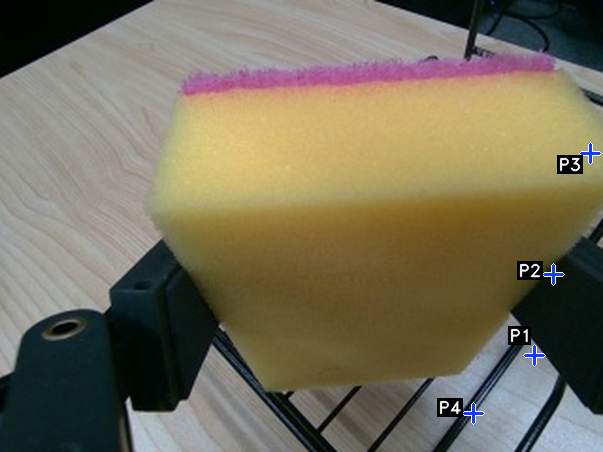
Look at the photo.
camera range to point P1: 179 millimetres
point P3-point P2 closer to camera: Point P3
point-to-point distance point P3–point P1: 165 millimetres
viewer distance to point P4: 168 millimetres
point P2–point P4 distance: 121 millimetres
